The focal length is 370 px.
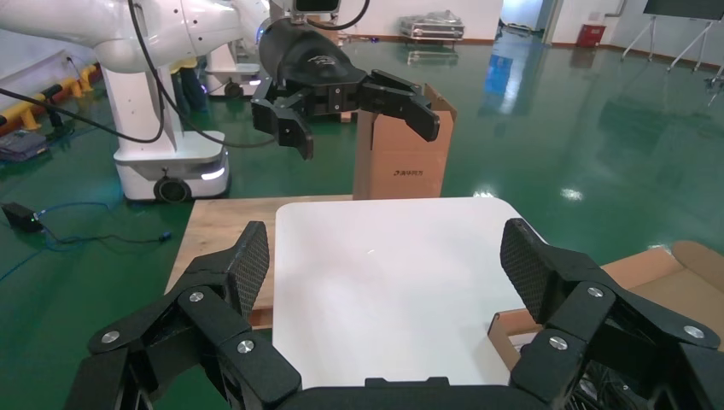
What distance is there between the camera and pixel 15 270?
5.520 ft

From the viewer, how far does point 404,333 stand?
58.1 cm

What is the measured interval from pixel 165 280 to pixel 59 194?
1.195 m

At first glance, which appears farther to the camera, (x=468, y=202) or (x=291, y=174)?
(x=291, y=174)

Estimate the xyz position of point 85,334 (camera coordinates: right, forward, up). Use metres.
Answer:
(-1.062, 1.406, -0.478)

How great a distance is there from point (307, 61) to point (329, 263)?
0.446 m

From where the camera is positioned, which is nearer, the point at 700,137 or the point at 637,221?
the point at 637,221

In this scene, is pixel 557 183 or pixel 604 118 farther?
pixel 604 118

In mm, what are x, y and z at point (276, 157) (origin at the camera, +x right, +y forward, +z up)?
(-639, 2704, 374)

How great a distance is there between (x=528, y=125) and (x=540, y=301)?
3.625 metres

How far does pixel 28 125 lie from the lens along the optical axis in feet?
10.135

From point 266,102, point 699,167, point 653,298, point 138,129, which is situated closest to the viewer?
point 266,102

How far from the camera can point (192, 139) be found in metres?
2.195

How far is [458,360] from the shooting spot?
542 millimetres

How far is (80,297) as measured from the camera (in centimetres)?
155.3

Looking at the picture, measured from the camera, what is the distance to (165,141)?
202.1 centimetres

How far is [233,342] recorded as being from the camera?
8.2cm

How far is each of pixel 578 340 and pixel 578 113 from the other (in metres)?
4.244

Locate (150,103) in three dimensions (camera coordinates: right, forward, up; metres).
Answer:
(-1.058, 1.830, 0.522)

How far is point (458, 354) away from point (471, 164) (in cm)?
233.8

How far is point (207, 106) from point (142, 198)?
181.3cm

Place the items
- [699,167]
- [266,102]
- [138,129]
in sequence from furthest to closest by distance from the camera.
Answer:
1. [699,167]
2. [138,129]
3. [266,102]

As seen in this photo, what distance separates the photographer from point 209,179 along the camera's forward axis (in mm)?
2100
